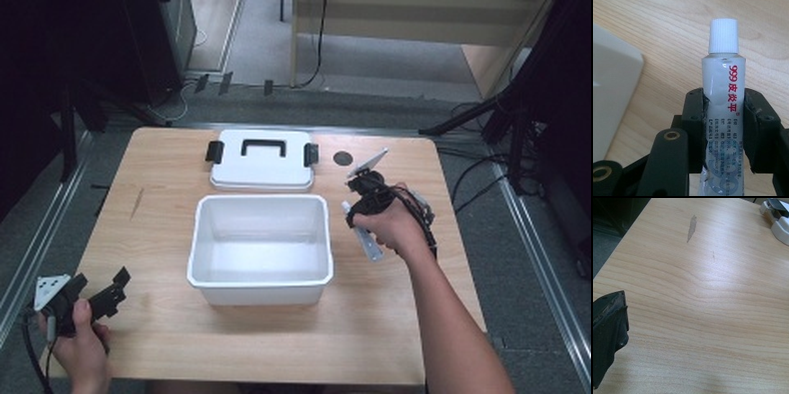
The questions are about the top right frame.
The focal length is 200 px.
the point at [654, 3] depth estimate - 171 millimetres
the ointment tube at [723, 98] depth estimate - 89 millimetres
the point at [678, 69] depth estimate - 170 millimetres
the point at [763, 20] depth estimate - 158 millimetres
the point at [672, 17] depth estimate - 169 millimetres
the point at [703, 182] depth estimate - 98 millimetres
